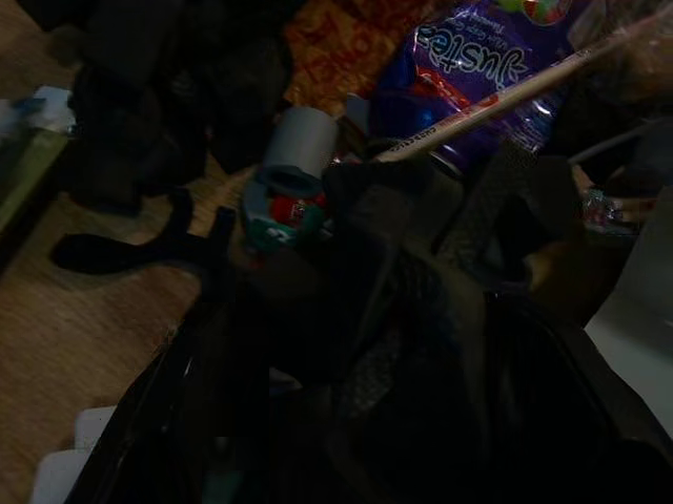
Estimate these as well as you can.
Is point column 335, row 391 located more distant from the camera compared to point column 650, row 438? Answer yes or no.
yes

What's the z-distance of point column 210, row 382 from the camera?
78 millimeters

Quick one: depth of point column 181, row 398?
67 millimeters

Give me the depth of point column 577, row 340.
77 millimeters

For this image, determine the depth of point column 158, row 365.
72 millimeters

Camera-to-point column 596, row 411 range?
68 millimeters

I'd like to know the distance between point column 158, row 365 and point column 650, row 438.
77 millimeters

